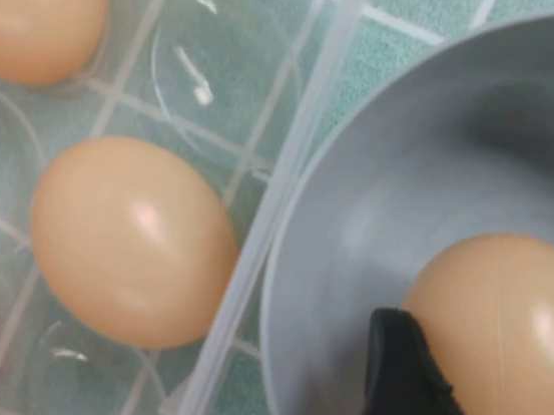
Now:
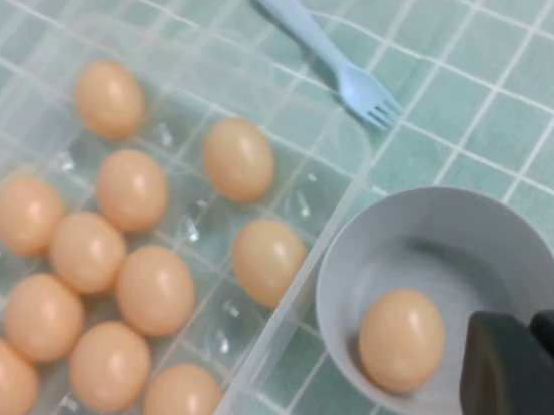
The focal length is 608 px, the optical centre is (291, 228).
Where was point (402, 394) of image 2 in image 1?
out of view
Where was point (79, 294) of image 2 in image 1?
out of view
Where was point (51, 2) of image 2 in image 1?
out of view
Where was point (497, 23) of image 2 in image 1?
out of view
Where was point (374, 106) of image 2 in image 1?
out of view
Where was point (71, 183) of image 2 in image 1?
out of view
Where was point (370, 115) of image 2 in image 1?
out of view
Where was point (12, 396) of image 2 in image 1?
out of view
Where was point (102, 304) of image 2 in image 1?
out of view
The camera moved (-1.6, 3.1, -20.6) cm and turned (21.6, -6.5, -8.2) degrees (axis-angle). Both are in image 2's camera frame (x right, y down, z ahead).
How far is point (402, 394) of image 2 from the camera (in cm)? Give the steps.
Match in image 1: out of view, so can't triangulate
Depth ≈ 31.6 cm
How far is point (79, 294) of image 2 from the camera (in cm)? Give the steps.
Match in image 1: out of view, so can't triangulate
Depth ≈ 37.6 cm
